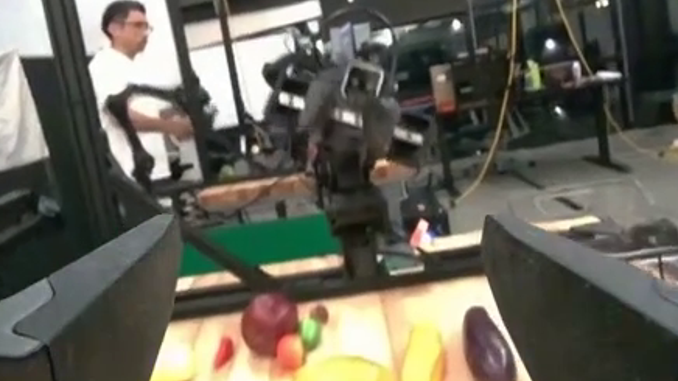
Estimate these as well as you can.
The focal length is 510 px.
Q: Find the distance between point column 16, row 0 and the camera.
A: 347.9 centimetres
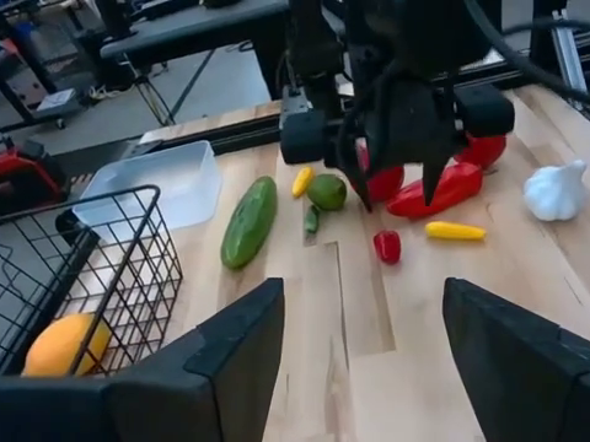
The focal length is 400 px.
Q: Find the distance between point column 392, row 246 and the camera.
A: 41.5 centimetres
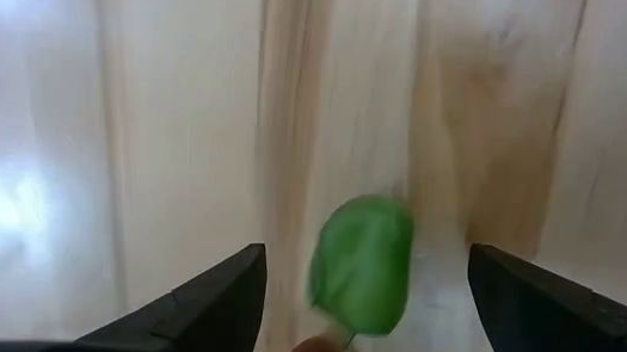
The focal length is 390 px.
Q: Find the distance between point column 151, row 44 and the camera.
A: 12.6 centimetres
